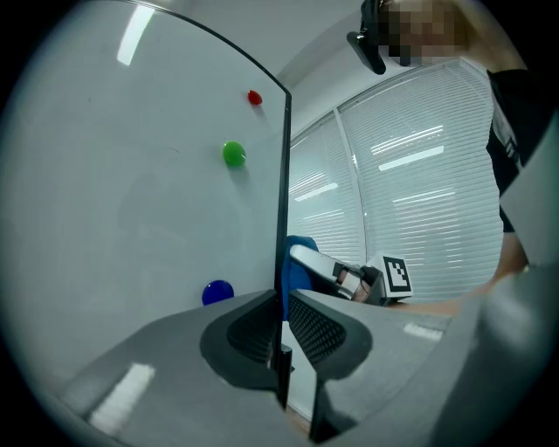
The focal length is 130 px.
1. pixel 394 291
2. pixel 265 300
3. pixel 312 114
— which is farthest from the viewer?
pixel 312 114

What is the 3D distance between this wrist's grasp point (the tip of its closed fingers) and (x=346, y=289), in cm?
8.2

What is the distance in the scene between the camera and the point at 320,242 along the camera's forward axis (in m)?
0.756

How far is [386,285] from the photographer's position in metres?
0.124

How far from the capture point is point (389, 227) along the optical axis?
0.478m

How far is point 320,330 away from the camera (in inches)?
2.54

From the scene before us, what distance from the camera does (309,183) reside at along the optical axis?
88.8cm

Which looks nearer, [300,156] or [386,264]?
[386,264]

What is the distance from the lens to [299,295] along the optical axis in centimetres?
9.3

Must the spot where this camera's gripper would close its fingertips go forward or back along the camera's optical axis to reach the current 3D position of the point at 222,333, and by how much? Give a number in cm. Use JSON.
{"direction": "back", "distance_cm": 6.4}

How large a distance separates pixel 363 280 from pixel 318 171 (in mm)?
827

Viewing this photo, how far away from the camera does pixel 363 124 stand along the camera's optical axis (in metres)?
0.598

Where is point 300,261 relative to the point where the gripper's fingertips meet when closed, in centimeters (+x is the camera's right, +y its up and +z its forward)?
(1.8, 0.4, 5.2)

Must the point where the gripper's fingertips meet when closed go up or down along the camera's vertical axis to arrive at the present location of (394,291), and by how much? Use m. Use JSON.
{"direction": "down", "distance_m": 0.030}

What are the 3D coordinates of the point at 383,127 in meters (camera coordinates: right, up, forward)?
(0.553, 0.513, 0.512)

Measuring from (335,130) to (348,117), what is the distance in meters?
0.126

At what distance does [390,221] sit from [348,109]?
2.611 feet

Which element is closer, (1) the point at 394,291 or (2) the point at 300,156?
(1) the point at 394,291

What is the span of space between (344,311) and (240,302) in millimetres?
65

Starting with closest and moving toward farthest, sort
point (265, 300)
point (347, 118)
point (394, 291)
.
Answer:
point (265, 300), point (394, 291), point (347, 118)

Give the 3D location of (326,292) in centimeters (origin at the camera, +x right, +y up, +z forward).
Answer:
(6.0, -9.1, 15.5)

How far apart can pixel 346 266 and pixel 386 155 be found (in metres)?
0.686

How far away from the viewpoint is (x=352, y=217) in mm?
626

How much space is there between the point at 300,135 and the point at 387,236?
1.008 metres

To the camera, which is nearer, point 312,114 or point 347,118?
point 347,118

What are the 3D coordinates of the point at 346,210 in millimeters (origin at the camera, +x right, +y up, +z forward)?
(350, 62, 658)

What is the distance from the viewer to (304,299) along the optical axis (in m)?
0.084
